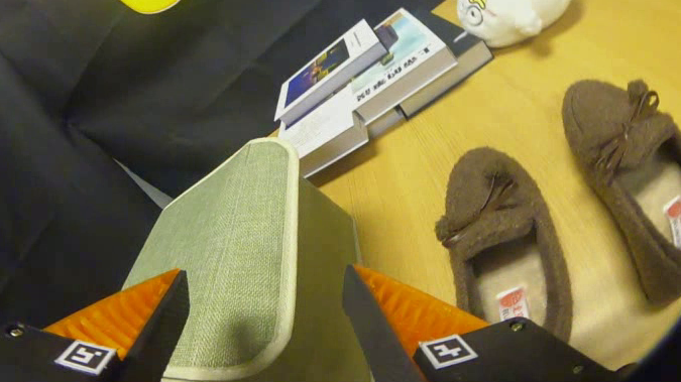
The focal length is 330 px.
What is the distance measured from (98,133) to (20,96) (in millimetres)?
329

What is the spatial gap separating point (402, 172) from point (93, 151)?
98.3 centimetres

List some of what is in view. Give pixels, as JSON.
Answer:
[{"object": "green fabric storage box", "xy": [242, 262]}, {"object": "wooden table", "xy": [631, 21]}]

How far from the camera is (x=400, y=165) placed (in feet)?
1.443

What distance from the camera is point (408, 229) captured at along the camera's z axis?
374 millimetres

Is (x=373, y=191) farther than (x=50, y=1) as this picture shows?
No

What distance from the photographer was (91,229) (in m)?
0.737

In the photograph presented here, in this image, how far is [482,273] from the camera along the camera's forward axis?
268 millimetres

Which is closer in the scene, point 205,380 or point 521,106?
point 205,380

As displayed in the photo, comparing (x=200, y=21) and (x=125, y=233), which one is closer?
(x=200, y=21)

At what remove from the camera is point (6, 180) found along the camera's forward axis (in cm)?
54.2

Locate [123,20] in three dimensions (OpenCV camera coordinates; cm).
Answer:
(-57.7, -52.9, 64.4)

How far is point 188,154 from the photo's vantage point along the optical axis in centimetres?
98.5

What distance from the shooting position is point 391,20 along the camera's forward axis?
56.4 centimetres

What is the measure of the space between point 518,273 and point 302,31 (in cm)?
75.8

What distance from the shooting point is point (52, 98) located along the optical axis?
0.760 meters

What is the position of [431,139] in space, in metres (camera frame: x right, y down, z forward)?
(0.122, -0.073, 0.423)

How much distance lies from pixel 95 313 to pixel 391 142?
0.441 metres
